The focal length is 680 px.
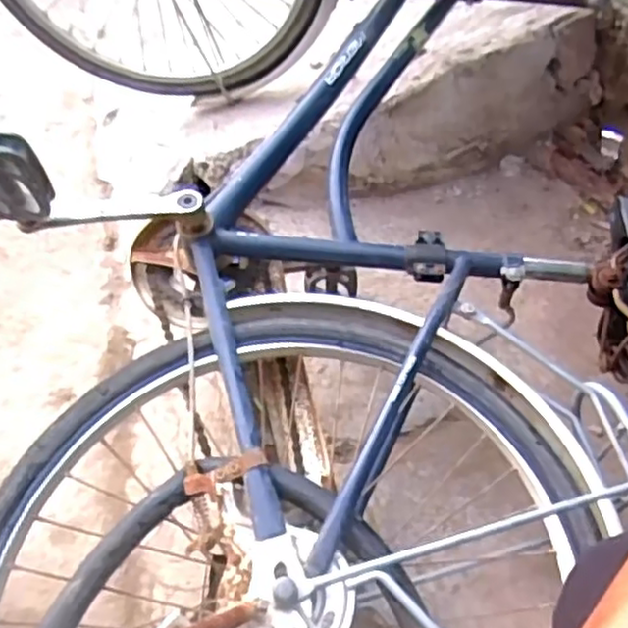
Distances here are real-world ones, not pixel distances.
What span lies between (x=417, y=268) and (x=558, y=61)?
0.595 meters

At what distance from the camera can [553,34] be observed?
3.564ft

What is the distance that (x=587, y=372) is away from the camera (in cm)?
86.4

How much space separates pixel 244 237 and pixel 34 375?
1.263 feet

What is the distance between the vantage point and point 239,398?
635mm

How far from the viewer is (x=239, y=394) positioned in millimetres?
636

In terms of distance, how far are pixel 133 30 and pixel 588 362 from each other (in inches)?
37.12

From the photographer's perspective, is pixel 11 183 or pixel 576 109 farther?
pixel 576 109

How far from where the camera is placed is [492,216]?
1.064m

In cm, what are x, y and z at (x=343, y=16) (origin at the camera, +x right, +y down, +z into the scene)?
(5.5, -49.0, 110.0)

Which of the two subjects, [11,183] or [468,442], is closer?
[11,183]

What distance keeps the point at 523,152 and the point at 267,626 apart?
2.906 feet

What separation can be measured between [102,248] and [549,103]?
780 mm

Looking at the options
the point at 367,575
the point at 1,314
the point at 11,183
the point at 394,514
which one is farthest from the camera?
the point at 1,314

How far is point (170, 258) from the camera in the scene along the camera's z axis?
81.4cm

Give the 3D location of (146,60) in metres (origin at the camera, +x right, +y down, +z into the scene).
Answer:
(-0.279, -0.438, 1.200)

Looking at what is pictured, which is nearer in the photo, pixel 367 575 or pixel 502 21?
pixel 367 575

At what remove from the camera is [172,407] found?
897 mm

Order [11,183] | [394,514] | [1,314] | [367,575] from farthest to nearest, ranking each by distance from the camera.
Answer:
[1,314] → [394,514] → [11,183] → [367,575]

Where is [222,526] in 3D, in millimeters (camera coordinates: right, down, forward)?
(-71, 176, 590)

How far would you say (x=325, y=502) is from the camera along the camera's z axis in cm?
60.1

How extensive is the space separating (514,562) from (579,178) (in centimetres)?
66.3

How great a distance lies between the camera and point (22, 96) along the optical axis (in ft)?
4.999
